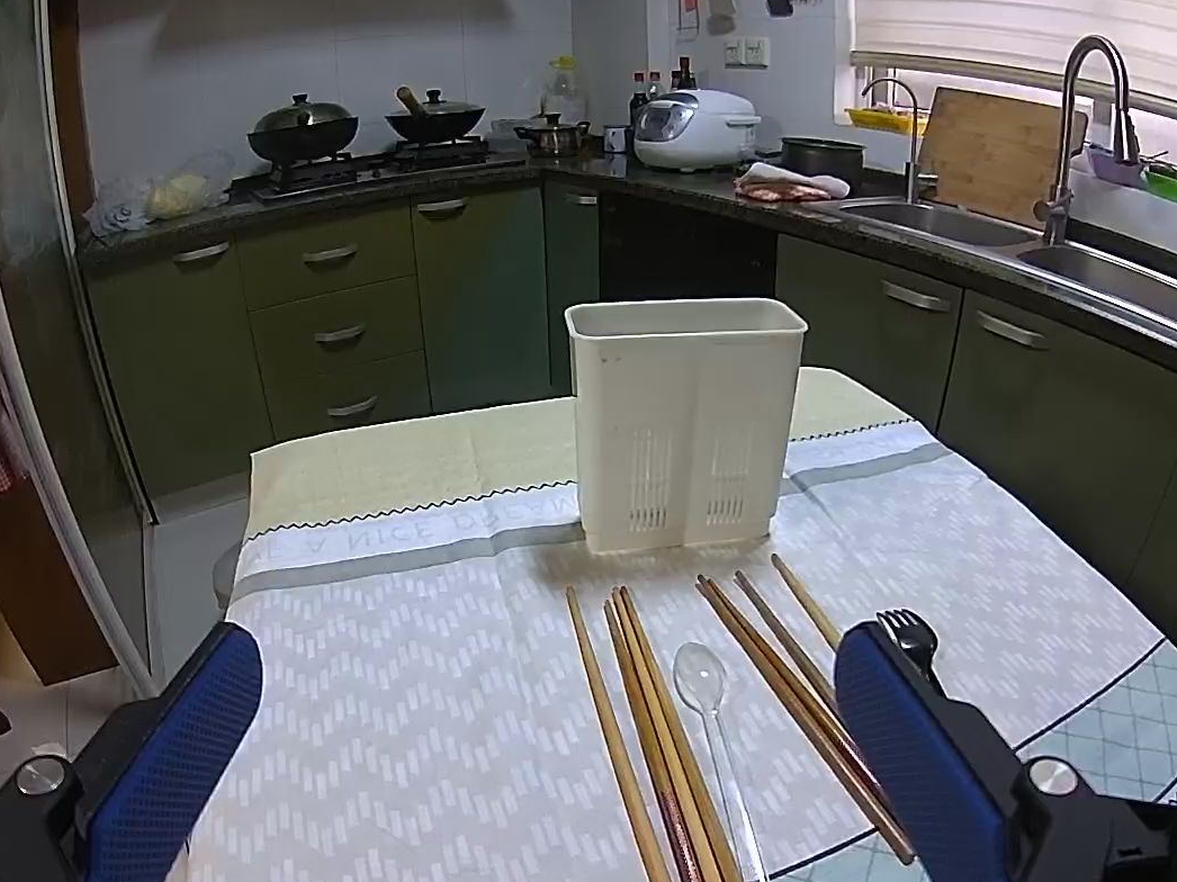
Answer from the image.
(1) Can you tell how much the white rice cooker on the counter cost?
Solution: No, I can't tell its price.
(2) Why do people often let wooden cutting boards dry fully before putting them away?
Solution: Drying them fully helps prevent mold and warping.
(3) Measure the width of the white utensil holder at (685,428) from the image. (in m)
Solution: 0.140 meters
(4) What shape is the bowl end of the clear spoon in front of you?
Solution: Oval
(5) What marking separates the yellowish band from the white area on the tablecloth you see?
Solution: A dark zigzag line runs along the edge of the yellowish band.
